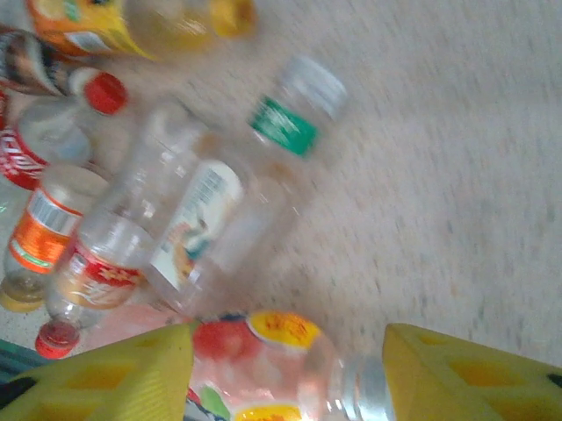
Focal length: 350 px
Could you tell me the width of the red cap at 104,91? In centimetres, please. roughly 3.0 centimetres
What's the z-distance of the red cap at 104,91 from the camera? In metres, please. I'd say 0.265 metres.
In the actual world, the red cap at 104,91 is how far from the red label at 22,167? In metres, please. Somewhere around 0.102 metres.
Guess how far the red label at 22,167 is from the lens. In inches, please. It's roughly 11.3 inches from the lens.
